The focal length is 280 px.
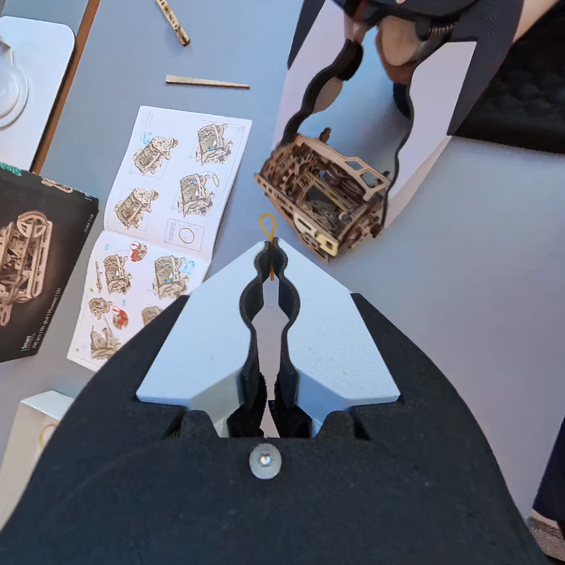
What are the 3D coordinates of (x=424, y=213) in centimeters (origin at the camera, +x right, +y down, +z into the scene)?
(12.2, -6.0, 24.0)

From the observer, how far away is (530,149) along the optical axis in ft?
0.73

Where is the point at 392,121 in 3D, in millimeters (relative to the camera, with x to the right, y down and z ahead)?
(100, -147, 247)

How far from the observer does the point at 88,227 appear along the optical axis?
31.2 centimetres

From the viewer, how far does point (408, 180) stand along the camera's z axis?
0.547ft

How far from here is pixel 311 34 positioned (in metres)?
0.16

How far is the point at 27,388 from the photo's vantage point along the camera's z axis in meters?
0.33

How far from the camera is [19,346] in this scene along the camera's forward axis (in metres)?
0.30

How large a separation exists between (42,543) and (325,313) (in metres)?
0.07

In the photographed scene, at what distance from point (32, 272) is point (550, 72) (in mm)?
484

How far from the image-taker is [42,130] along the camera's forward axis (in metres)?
0.33

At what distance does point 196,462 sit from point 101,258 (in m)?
0.32

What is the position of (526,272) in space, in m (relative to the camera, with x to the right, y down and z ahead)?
(0.190, -0.009, 0.223)

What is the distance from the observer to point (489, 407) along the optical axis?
0.23 metres

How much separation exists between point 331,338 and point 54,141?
0.44 m

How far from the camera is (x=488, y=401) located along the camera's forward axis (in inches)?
8.91

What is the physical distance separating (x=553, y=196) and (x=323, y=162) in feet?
0.60

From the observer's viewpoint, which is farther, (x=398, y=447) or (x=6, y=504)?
(x=6, y=504)

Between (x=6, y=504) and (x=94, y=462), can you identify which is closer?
(x=94, y=462)

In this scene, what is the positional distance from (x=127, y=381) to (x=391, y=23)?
0.724 ft

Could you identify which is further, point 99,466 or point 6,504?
point 6,504
